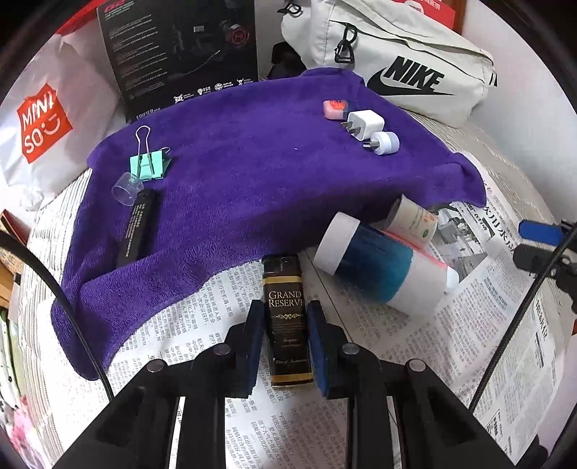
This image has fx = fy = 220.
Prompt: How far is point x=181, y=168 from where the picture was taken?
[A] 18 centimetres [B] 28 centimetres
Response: A

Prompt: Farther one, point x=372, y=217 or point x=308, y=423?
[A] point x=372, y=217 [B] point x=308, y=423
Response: A

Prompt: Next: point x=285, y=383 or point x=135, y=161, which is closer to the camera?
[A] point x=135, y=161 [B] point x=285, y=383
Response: B

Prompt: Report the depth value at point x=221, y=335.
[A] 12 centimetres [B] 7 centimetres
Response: A

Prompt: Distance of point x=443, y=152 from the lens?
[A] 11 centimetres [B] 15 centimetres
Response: B

